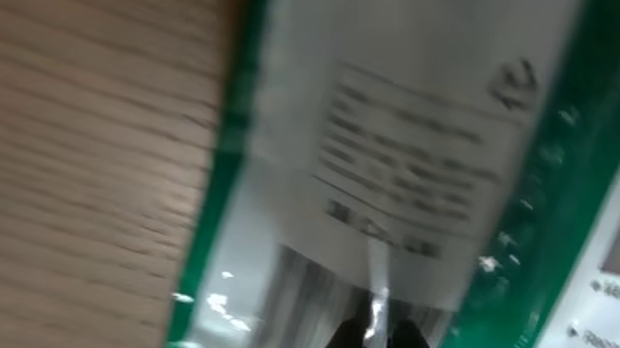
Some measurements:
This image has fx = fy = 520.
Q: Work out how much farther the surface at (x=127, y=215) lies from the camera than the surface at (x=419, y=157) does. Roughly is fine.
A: Approximately 3 cm
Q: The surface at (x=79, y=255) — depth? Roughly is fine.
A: Approximately 12 cm
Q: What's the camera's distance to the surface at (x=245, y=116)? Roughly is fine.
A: Approximately 10 cm
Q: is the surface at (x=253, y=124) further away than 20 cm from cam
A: No
